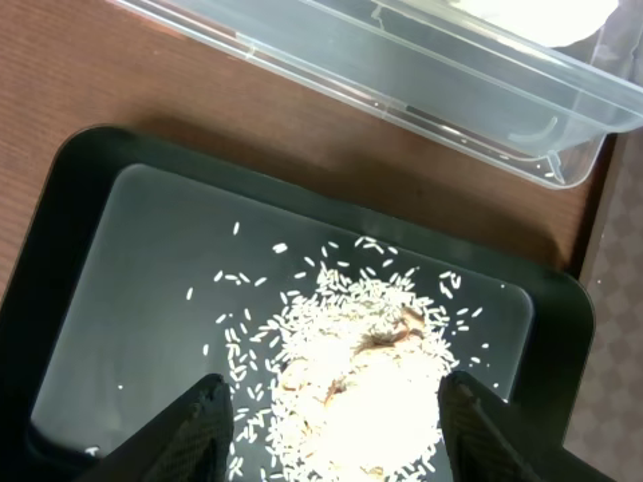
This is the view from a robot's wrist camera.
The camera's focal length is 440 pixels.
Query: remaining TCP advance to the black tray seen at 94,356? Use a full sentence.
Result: Moving straight along its axis, the tool tip reaches the level of the black tray seen at 94,356 after 0.11 m.
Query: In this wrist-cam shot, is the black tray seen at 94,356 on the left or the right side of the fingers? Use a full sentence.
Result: With the gripper as reference, the black tray seen at 94,356 sits to the left.
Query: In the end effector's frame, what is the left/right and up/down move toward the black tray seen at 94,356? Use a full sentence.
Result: The alignment correction needed for the black tray seen at 94,356 in gripper coordinates is 0.13 m left and 0.09 m down.
